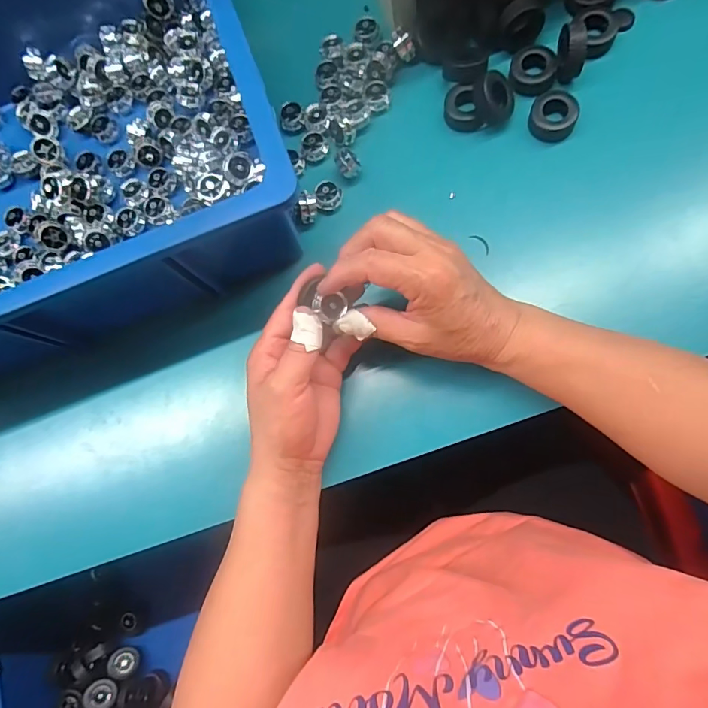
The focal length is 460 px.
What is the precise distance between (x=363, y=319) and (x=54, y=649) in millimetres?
618

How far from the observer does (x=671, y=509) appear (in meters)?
0.555

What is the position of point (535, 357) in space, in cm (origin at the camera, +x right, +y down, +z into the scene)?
(12.0, 0.3, 30.3)

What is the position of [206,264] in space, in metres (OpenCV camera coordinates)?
(-0.107, -0.064, 0.345)

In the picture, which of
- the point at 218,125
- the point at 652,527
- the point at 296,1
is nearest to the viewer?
the point at 218,125

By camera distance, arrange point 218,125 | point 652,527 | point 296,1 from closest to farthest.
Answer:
point 218,125 < point 296,1 < point 652,527

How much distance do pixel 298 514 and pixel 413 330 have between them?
0.496ft

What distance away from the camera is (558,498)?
482mm

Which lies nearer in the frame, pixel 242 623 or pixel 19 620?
pixel 242 623

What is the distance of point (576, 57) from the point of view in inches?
15.37

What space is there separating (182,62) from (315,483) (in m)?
0.405

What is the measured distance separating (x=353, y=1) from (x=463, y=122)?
241 mm

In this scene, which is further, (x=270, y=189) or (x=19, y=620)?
(x=19, y=620)

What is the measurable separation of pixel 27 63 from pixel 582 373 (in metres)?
0.559

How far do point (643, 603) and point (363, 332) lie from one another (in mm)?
222

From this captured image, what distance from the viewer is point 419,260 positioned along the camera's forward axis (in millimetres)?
290

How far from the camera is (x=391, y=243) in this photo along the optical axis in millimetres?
299

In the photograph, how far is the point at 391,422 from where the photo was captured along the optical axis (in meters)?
0.370

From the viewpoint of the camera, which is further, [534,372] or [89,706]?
[89,706]

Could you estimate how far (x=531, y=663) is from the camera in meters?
0.204

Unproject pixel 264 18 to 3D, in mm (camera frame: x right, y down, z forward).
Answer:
(-94, -352, 514)

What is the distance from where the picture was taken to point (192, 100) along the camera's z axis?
447 millimetres

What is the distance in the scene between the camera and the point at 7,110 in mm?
498
